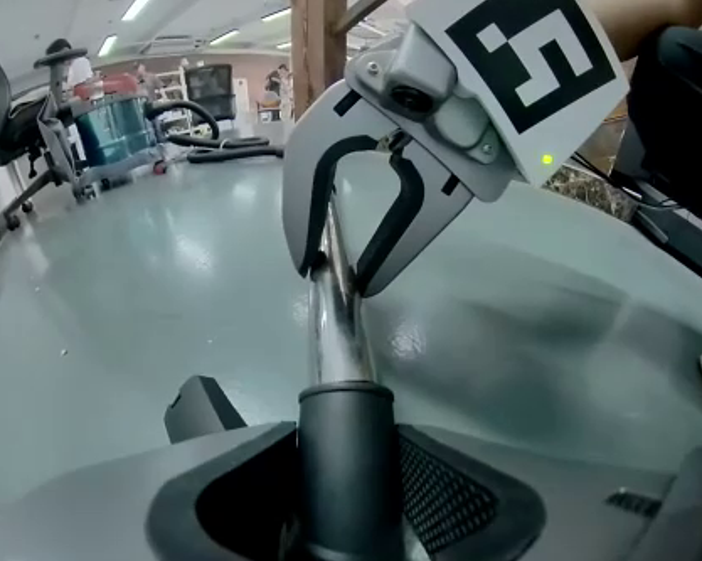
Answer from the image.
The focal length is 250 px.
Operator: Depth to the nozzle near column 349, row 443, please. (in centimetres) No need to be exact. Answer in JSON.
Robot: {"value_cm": 8}
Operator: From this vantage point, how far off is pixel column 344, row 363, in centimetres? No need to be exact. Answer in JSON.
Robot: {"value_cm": 10}
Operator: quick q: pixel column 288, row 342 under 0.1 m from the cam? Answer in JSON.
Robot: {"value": false}
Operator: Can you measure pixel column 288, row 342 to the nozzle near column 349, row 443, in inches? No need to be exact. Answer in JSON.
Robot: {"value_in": 6}
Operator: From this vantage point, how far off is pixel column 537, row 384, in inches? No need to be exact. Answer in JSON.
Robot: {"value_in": 7}
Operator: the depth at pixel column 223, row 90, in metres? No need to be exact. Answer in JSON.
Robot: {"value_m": 2.32}
